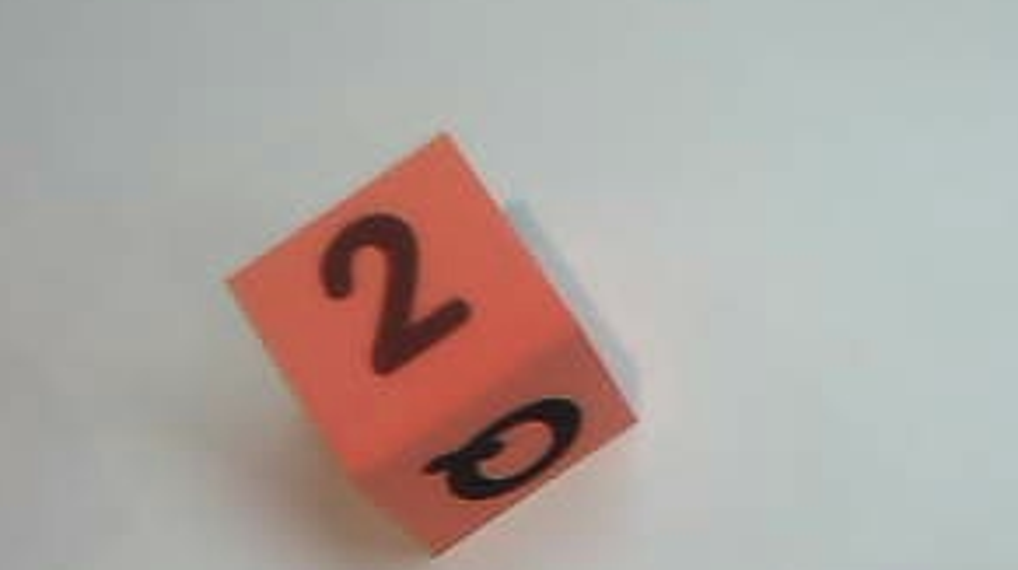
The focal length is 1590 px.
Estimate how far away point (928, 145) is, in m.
0.333
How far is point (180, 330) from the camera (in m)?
0.357
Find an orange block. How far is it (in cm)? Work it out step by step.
Pixel: (414, 326)
Edges: (337, 208), (527, 493)
Size in pixels = √((527 - 337)² + (493 - 208)²) = 343 px
Actual size ≈ 6.7 cm
Depth = focal length × actual size / size in pixels = 1590 × 6.7 / 343 = 31.1 cm
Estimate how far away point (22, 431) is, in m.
0.357
